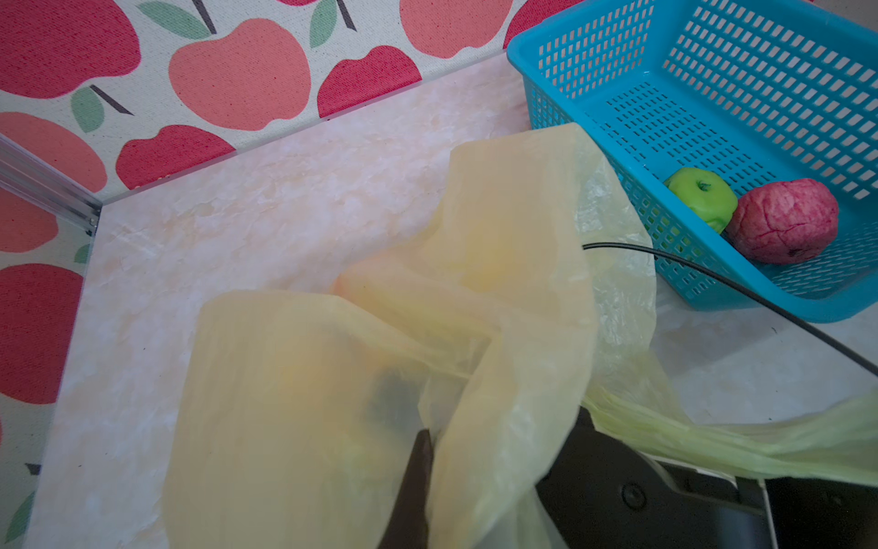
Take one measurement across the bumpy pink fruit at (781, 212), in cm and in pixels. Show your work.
Physical size: about 6.6 cm
Edge pixels: (778, 181), (787, 263)
Size in pixels = sqrt((787 - 778)^2 + (263 - 181)^2) = 82 px
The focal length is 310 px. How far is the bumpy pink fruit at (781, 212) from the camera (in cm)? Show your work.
Distance = focal length * physical size / size in pixels = 310 * 6.6 / 82 = 25.0 cm
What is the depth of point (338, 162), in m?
0.45
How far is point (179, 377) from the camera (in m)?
0.34
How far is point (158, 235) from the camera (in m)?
0.44
